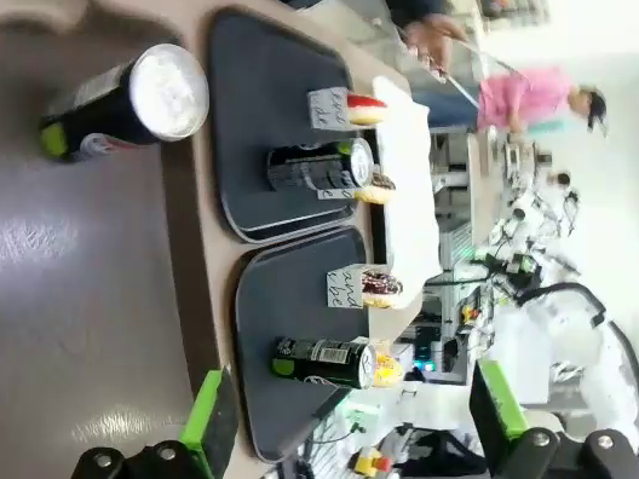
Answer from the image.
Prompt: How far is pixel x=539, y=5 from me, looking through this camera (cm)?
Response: 406.8

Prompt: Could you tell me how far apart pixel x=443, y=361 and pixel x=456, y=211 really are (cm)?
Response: 103.5

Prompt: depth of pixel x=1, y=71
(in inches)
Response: 8.7

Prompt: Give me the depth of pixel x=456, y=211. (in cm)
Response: 293.5

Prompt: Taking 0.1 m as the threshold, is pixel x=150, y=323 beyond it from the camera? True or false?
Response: True

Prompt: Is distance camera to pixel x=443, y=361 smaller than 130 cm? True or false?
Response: False

